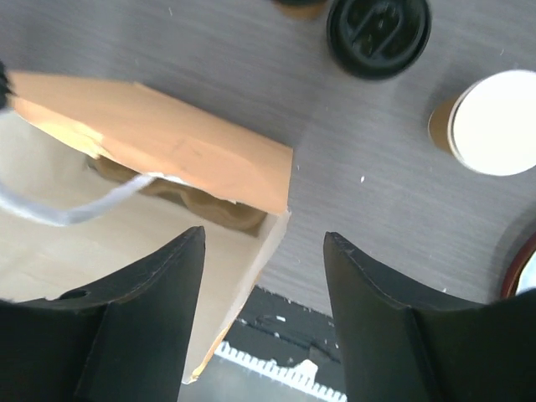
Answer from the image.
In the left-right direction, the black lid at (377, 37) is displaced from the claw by 3.7 inches right.
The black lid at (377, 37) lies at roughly 10.9 inches from the camera.
